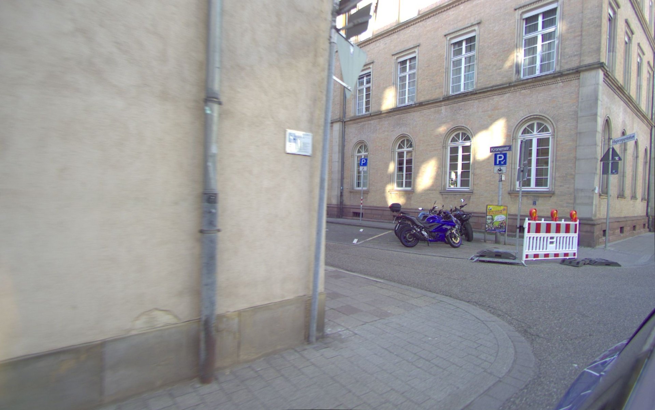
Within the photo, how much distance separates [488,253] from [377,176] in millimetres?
10734

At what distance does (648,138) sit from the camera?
17.6 meters

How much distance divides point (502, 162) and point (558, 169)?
2693mm

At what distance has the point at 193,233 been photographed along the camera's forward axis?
263 cm

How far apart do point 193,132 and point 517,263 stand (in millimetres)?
8079

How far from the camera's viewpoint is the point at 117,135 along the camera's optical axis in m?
2.30

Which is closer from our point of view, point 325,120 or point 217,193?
point 217,193

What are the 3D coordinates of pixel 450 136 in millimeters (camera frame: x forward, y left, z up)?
(15561, -5865, 2868)

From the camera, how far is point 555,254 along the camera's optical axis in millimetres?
8512

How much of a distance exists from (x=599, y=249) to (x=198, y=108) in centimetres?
1264

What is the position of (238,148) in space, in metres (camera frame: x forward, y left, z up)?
(2.88, 0.72, 0.43)

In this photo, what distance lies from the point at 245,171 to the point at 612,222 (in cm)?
1543

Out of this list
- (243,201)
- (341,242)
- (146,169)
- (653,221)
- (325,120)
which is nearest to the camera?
(146,169)

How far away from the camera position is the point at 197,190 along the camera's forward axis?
2.67 metres

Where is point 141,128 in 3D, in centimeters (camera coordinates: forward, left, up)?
(239, 128, 49)

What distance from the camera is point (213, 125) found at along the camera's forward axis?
2588mm

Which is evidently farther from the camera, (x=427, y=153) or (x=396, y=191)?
(x=396, y=191)

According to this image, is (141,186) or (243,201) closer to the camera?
(141,186)

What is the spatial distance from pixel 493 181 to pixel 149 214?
14.2 metres

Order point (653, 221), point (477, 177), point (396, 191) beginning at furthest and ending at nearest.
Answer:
point (653, 221) > point (396, 191) > point (477, 177)

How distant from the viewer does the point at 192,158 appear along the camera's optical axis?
2.62m

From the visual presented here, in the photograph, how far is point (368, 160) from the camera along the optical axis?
19.2 metres

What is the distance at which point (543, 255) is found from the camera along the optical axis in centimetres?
834
